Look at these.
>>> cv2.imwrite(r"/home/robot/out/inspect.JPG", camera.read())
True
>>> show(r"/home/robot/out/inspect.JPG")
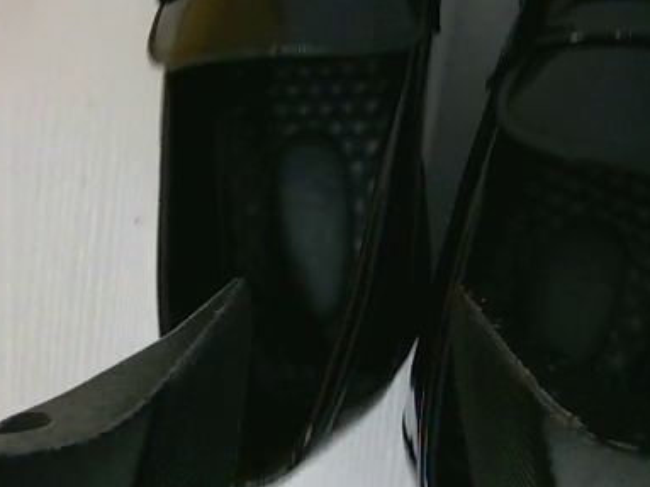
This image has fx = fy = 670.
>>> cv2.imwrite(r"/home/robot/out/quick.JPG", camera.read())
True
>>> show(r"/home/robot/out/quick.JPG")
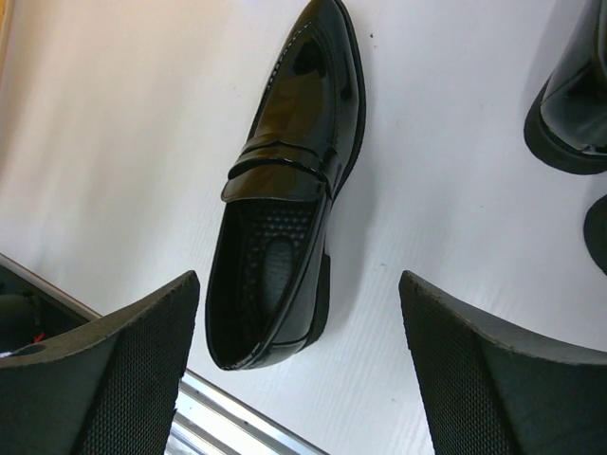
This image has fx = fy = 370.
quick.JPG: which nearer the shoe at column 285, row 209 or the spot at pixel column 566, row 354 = the spot at pixel column 566, row 354
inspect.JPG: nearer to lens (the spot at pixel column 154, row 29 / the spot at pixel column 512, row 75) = the spot at pixel column 512, row 75
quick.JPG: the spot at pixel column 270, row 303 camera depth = 27.5 centimeters
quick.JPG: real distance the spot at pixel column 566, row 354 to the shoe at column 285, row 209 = 22.6 centimeters
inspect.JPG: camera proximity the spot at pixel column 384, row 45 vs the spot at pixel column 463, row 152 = the spot at pixel column 384, row 45
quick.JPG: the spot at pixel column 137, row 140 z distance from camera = 40.5 centimeters
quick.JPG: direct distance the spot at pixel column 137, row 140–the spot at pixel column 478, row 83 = 34.1 centimeters
